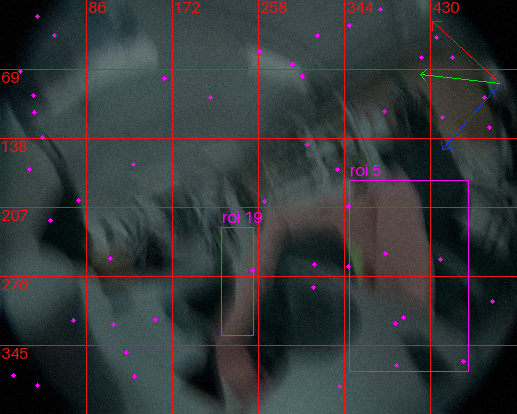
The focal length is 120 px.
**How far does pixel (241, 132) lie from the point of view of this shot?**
3.52 metres.

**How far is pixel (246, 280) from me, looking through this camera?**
0.51 metres.

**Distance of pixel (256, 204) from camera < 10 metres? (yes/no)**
Yes.

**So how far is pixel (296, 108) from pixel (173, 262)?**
3.84 metres.

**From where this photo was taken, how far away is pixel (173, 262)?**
0.16 metres.

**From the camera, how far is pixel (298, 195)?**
1.22 metres.

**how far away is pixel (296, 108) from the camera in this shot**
2.67 metres.

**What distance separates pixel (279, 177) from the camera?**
3.87 metres.

